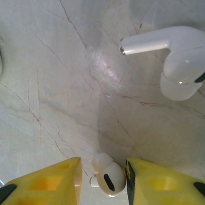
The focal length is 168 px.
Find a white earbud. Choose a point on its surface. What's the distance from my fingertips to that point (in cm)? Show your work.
Where the fingertips would meet: at (104, 166), depth ≈ 9.3 cm
White earbud: at (110, 180), depth ≈ 8.8 cm
Ahead = object depth − fingertip depth = 8.8 − 9.3 = -0.5 cm
Right of the fingertips ≈ 0.3 cm
Down from the fingertips ≈ 0.5 cm
Straight-line distance = √(ahead² + right² + down²) = √((-0.5)² + 0.3² + 0.5²) = 0.8 cm
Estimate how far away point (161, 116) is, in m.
0.072
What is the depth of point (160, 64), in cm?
6.4
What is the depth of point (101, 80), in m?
0.079
